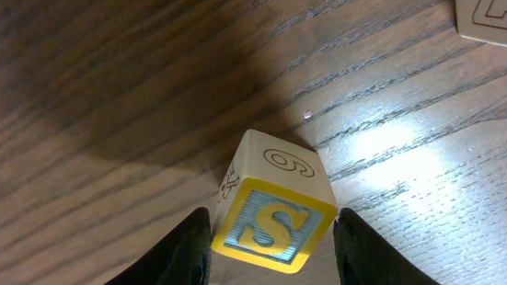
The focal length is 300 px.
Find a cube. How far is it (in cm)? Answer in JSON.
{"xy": [275, 210], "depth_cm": 8.7}
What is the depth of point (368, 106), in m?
0.106
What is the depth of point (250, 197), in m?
0.085
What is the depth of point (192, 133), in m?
0.107
